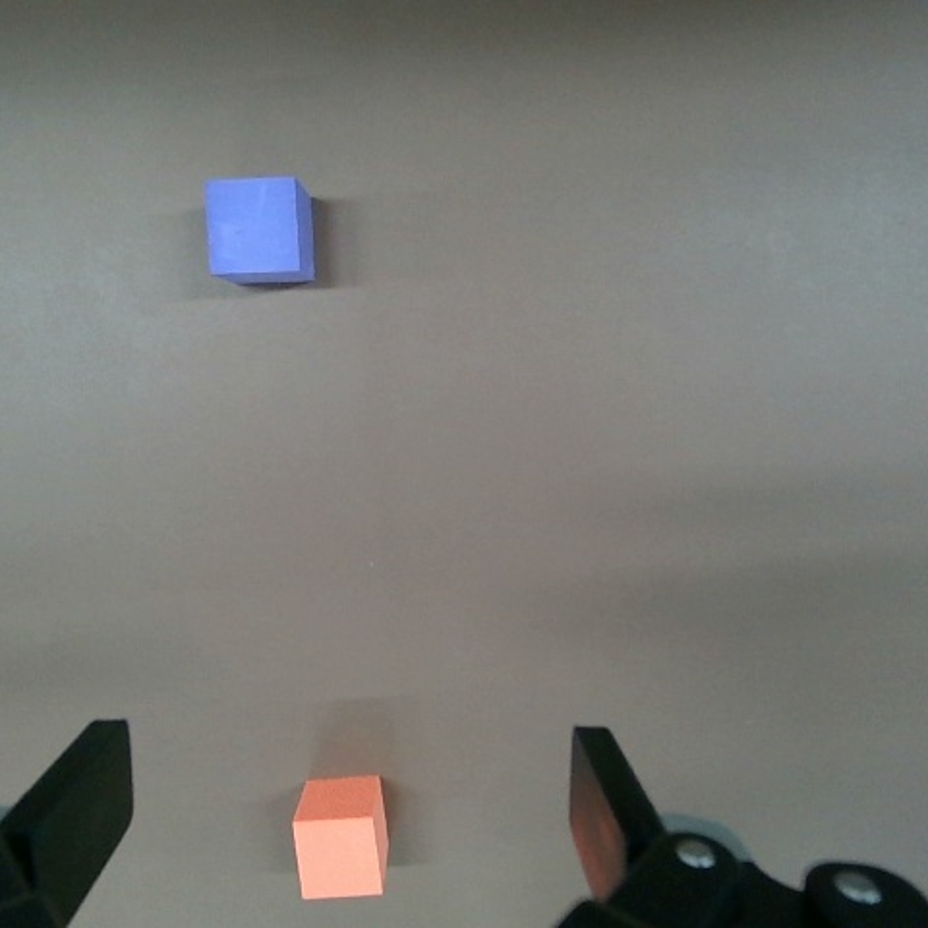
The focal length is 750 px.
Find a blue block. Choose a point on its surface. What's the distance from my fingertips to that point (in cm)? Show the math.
Where the fingertips would meet: at (357, 739), depth ≈ 16.4 cm
Blue block: at (258, 213), depth ≈ 48.1 cm
Ahead = object depth - fingertip depth = 48.1 - 16.4 = 31.7 cm
Right of the fingertips ≈ -8.5 cm
Down from the fingertips ≈ -22.3 cm
Straight-line distance = √(ahead² + right² + down²) = √(31.7² + (-8.5)² + (-22.3)²) = 39.7 cm
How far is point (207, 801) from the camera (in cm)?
60.6
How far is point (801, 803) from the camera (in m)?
0.586
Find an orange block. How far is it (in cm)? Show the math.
Location: (339, 816)
Edge pixels: (295, 841), (386, 834)
Span in the image = √((386 - 295)² + (841 - 834)²) = 91 px
True span ≈ 6.7 cm
Distance = focal length · true span / span in the image = 750 · 6.7 / 91 = 55.2 cm
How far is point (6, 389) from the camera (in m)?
0.565
